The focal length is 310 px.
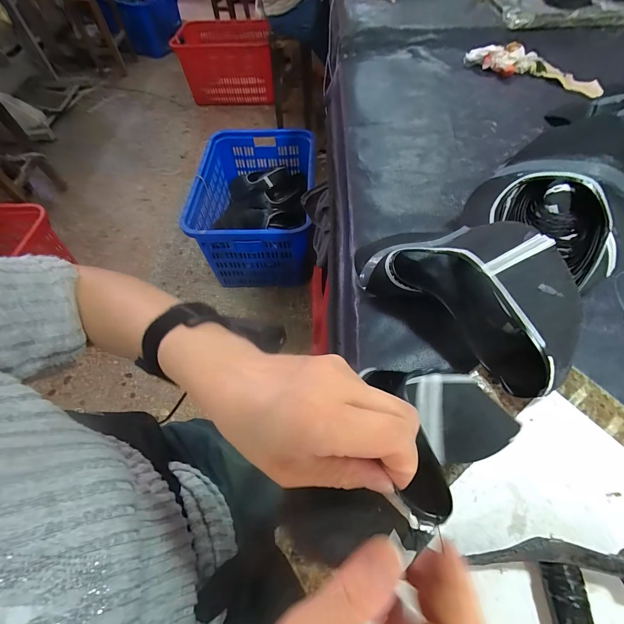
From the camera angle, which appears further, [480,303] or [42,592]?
[480,303]

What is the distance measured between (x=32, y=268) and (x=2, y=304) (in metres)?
0.04

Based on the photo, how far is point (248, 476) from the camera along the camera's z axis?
399 mm

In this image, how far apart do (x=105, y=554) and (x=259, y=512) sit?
0.810 ft

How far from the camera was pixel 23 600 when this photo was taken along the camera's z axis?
13.5 cm

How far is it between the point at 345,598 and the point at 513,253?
331mm

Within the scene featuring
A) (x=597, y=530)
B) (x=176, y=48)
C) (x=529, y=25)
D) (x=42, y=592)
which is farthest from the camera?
(x=176, y=48)

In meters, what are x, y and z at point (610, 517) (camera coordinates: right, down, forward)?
(0.245, 0.169, 0.251)

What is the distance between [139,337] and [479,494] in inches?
12.63

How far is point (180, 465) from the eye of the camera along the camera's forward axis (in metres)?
0.38

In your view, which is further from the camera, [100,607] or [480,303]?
[480,303]

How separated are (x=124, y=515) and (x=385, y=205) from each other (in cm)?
48.5

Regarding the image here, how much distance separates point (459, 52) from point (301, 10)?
0.96 meters

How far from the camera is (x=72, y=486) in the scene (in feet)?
0.54

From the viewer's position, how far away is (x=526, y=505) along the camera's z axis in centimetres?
25.9

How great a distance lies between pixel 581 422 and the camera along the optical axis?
29.5cm

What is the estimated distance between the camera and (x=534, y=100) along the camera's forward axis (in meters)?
0.66

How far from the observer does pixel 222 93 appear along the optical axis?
2031 mm

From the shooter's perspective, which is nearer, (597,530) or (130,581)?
(130,581)

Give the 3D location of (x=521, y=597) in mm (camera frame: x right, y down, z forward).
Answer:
(154, 212, 224)

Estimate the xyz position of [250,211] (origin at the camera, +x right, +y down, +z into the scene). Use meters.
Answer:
(-0.236, -0.377, 1.207)

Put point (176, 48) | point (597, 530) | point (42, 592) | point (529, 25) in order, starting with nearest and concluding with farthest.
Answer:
point (42, 592) < point (597, 530) < point (529, 25) < point (176, 48)

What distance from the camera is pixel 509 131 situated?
0.61m
